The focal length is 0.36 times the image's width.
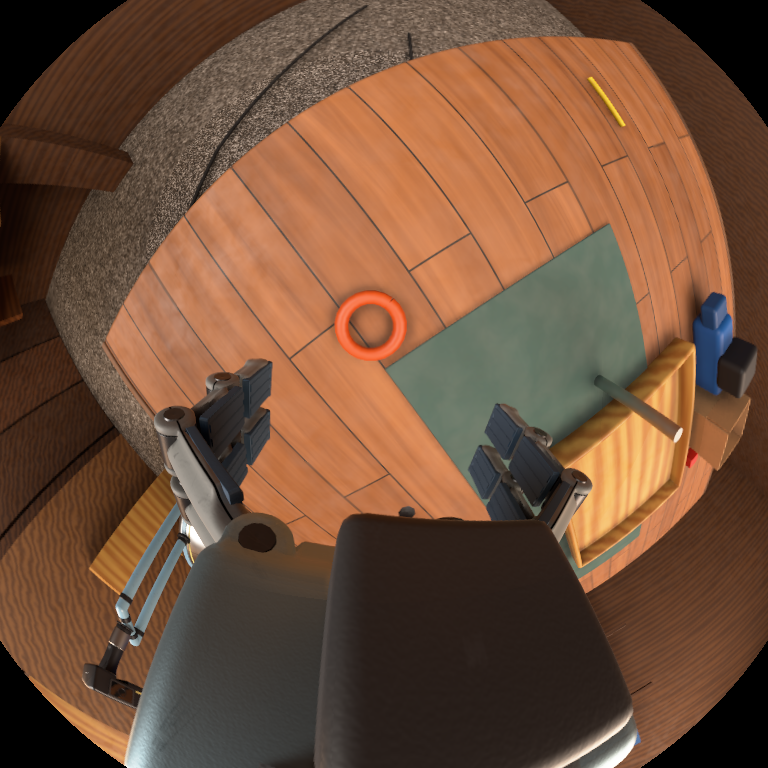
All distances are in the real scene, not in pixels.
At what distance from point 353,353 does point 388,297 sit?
76 millimetres

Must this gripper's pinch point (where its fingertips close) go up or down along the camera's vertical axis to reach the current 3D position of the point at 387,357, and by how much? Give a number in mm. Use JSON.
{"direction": "up", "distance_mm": 53}

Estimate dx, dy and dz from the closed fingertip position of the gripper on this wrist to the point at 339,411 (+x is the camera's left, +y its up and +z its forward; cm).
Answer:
(5.7, -1.6, 21.7)

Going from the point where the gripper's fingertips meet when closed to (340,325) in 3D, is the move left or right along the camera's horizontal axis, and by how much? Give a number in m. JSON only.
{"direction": "left", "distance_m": 0.047}

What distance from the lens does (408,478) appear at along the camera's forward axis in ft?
1.352

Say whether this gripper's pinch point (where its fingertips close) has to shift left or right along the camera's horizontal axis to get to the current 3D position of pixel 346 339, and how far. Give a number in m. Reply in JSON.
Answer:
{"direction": "left", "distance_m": 0.041}

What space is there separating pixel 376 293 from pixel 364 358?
7.6cm

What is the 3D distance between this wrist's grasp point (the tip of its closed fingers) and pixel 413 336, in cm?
20.1

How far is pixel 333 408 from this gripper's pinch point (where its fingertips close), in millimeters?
225

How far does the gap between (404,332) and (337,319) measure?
0.255 ft

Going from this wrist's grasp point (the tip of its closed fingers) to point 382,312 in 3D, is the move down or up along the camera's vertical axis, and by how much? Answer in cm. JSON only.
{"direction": "up", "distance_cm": 10.4}

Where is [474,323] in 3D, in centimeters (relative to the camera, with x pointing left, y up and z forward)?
(-11.0, 7.3, 32.0)

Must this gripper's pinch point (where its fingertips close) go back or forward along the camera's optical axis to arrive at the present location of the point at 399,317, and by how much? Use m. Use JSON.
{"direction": "forward", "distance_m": 0.157}

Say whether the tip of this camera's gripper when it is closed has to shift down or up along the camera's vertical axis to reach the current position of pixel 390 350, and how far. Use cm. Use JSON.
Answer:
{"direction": "up", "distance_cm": 5.9}

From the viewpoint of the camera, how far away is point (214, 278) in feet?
0.957

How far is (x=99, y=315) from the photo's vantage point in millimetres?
982

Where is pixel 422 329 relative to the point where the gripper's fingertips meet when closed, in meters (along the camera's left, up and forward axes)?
(-0.048, 0.086, 0.178)

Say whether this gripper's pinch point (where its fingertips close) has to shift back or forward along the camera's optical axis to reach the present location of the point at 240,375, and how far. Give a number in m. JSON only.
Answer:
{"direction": "back", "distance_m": 0.040}

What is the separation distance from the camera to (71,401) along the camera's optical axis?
962 mm

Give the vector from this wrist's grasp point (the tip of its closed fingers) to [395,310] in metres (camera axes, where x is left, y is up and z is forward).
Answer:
(-0.015, 0.102, 0.153)
